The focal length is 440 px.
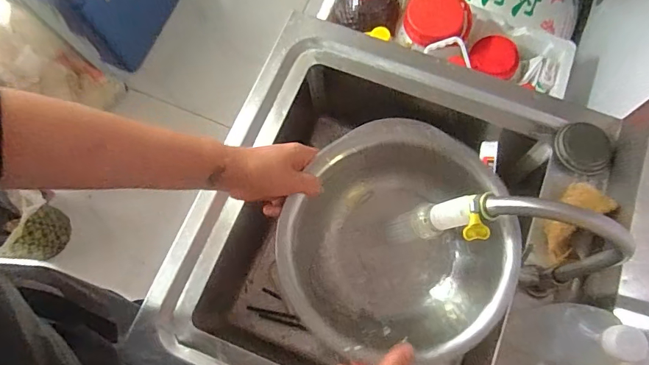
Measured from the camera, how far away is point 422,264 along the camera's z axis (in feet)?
1.86

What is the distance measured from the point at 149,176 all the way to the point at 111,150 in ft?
0.15

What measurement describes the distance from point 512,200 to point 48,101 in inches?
16.51

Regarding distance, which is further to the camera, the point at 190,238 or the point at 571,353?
the point at 190,238

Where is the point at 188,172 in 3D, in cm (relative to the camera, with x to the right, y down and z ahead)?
(-13.9, -0.9, 45.8)

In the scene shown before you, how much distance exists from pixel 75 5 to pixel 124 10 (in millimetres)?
135

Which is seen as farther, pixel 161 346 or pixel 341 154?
pixel 161 346

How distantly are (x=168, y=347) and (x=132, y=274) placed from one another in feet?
3.94

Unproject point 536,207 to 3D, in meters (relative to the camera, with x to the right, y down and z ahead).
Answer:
(0.188, 0.023, 0.376)

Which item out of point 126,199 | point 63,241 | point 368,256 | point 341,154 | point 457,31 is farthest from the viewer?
point 126,199

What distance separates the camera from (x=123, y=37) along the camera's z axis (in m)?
1.51

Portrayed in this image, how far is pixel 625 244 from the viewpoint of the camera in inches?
14.92

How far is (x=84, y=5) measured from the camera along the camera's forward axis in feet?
4.51

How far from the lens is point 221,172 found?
462 mm

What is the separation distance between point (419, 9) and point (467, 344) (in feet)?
2.63

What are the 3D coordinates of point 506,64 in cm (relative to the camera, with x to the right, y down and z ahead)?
(41.7, -26.8, 98.4)

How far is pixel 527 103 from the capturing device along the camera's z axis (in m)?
0.68

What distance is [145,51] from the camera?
5.245ft

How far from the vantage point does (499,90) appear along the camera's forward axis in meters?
0.68

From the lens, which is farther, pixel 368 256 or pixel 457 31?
pixel 457 31

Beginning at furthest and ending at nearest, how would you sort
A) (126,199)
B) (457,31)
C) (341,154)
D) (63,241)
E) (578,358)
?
(126,199) → (63,241) → (457,31) → (341,154) → (578,358)

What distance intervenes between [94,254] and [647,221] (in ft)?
5.47

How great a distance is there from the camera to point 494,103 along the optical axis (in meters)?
0.68
